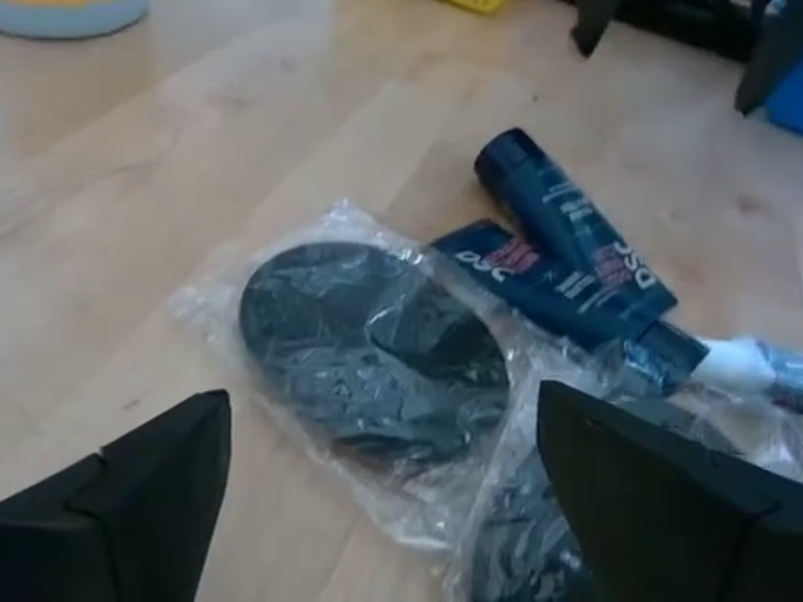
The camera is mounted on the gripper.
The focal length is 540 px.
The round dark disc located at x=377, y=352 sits 0.064 m from the gripper's fingertips.
